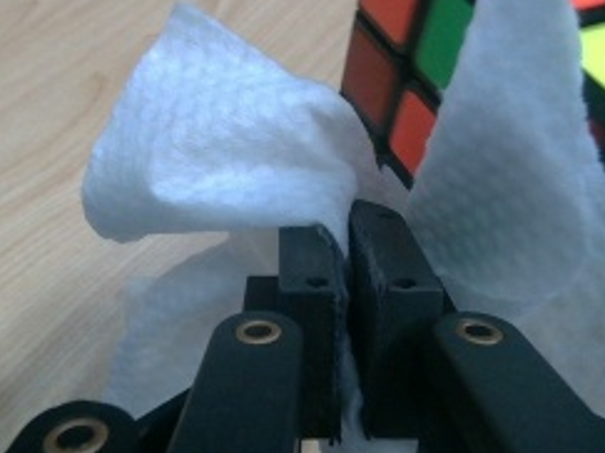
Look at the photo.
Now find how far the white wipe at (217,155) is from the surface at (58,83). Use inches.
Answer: 6.2 inches
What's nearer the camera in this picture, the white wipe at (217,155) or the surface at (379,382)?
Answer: The surface at (379,382)
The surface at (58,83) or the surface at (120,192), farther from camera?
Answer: The surface at (58,83)
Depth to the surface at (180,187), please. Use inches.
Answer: 4.2 inches
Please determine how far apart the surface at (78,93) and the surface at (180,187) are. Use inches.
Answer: 5.9 inches
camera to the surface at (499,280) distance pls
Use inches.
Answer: 3.8 inches
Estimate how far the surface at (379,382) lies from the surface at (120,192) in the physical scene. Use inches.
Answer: 2.7 inches
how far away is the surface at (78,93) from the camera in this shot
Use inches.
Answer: 9.1 inches
